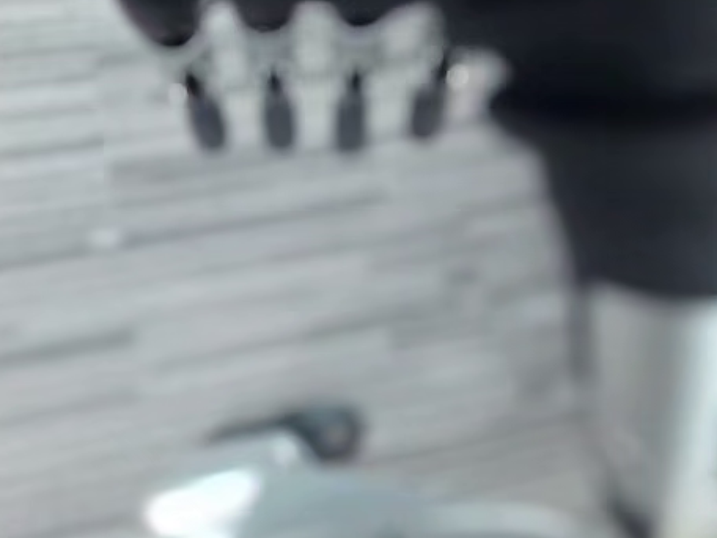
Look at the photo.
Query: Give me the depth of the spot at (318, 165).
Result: 58.2 cm
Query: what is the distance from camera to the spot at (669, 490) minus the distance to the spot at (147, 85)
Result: -43.4 cm
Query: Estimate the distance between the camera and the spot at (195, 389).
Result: 49.6 cm
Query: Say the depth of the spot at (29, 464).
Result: 46.0 cm
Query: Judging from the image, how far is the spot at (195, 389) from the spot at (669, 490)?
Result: 44.6 cm
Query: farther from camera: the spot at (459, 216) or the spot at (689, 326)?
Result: The spot at (459, 216)
